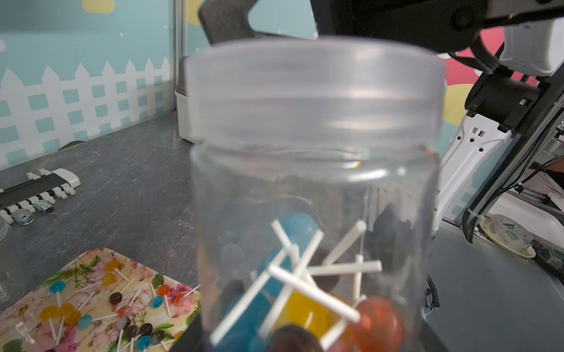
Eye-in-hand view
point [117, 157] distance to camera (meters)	0.60
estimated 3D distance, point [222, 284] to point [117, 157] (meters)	0.65
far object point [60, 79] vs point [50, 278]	point [60, 79]
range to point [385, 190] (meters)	0.06
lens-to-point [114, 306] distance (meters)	0.36
